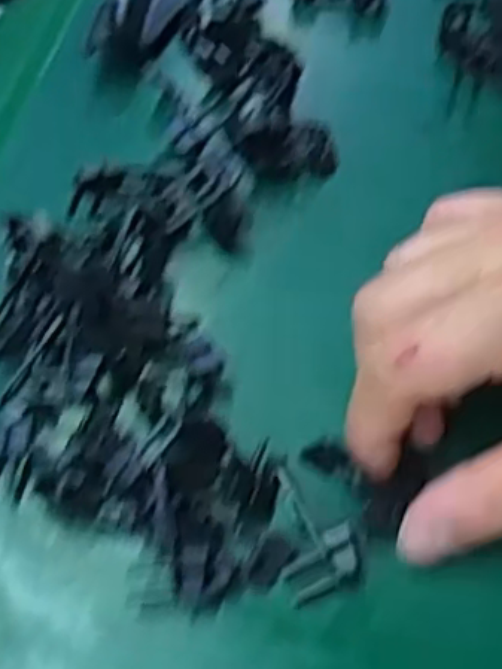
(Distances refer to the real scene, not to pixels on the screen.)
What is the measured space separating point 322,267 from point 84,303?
97 mm

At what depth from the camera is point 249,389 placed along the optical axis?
32.4 centimetres

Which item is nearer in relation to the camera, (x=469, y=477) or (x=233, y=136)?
(x=469, y=477)

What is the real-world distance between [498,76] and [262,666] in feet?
0.835

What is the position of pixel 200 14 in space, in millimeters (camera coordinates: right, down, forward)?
(-22, -135, 390)

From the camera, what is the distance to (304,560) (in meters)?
0.278

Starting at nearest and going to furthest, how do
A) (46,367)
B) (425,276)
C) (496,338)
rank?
(496,338) → (425,276) → (46,367)

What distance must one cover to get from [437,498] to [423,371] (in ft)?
0.149

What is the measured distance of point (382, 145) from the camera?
1.220ft

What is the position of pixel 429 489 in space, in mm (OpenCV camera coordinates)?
(56, 48, 277)

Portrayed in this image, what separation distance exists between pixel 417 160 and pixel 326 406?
0.385 ft

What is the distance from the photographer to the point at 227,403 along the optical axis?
32.4cm

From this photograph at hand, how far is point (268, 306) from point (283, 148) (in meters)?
0.066

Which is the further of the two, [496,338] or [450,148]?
[450,148]

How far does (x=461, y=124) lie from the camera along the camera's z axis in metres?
0.380

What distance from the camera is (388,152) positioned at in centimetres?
36.9

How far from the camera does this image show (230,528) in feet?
0.950

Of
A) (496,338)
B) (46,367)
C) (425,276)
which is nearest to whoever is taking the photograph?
(496,338)

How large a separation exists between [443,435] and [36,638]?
0.148 m

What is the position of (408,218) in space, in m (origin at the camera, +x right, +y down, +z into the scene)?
(0.064, -0.047, 0.369)

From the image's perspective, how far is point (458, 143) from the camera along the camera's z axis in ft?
1.238

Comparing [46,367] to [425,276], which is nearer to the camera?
[425,276]

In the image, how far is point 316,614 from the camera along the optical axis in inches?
11.05
